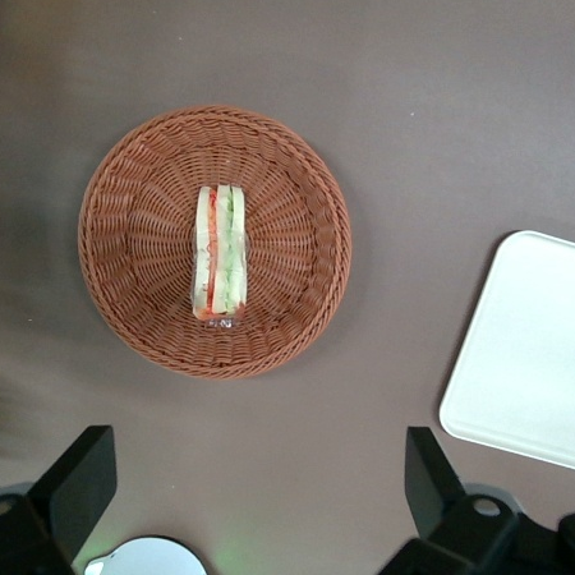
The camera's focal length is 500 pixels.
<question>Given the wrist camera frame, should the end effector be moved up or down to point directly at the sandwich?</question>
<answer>Up</answer>
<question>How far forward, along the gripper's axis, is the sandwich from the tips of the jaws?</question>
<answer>34 centimetres</answer>
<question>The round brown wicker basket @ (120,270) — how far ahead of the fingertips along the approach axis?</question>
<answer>41 centimetres</answer>
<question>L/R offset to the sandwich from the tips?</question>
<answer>Left by 7 centimetres</answer>
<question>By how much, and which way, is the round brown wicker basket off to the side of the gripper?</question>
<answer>Left by 19 centimetres</answer>
